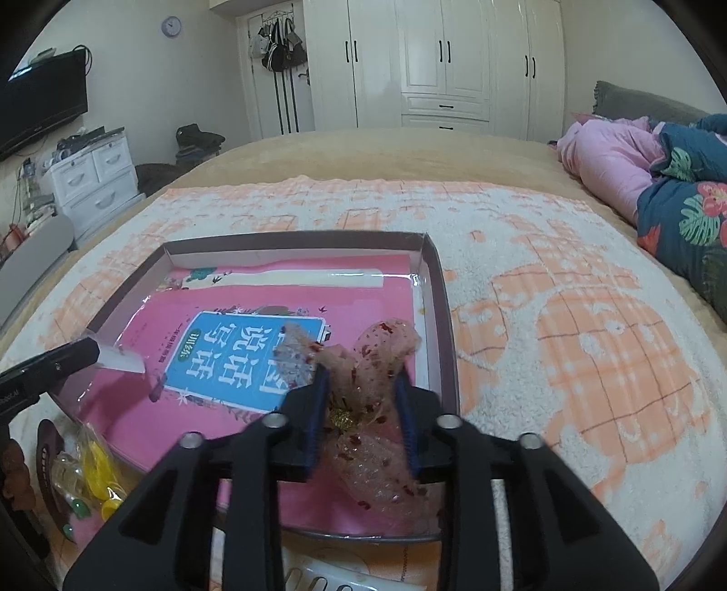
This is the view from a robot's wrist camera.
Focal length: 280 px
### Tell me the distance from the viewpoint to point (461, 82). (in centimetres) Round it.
174

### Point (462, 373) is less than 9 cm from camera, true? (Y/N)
N

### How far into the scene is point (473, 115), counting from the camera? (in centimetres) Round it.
191

